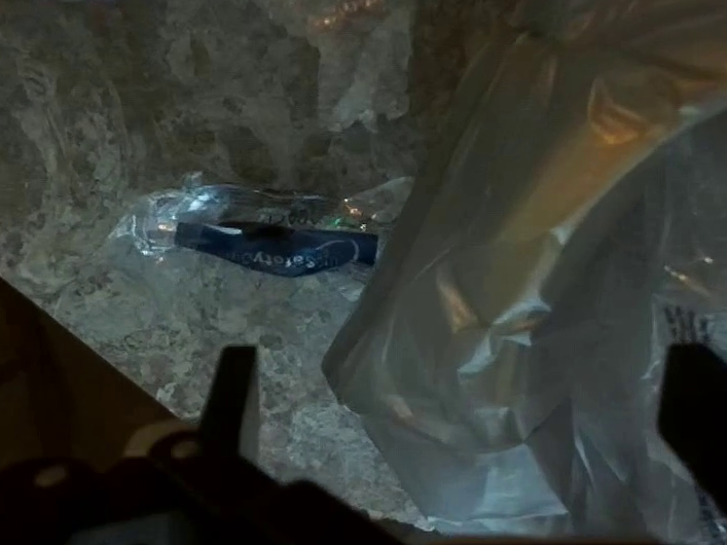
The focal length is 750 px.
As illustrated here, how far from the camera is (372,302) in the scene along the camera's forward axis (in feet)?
0.990

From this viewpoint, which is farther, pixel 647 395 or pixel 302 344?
pixel 302 344

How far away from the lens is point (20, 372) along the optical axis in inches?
43.87

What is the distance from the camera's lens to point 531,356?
0.713 feet

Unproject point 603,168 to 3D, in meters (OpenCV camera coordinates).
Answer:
(0.063, -0.028, 0.205)

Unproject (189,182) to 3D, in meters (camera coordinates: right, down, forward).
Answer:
(-0.112, -0.058, 0.478)

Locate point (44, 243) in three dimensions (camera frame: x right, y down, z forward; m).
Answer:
(-0.214, -0.020, 0.496)

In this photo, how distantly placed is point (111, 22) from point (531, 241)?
1.106ft

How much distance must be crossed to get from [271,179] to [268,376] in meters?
0.143

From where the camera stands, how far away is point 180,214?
44.1 cm

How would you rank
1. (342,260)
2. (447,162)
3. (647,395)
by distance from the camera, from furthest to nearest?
(342,260)
(447,162)
(647,395)

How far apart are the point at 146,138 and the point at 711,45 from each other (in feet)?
1.153

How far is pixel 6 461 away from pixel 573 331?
1.145 metres

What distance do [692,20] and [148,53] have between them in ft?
1.090

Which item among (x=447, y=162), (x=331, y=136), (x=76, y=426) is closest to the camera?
(x=447, y=162)

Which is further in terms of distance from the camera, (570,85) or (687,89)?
(570,85)

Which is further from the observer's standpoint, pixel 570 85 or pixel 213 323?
pixel 213 323

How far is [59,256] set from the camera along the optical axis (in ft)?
1.639

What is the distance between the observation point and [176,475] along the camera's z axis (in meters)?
0.107

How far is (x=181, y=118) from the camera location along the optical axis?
18.37 inches

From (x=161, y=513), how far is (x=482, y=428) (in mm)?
136

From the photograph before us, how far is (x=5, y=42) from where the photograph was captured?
450 millimetres

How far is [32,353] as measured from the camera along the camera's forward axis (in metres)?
1.110
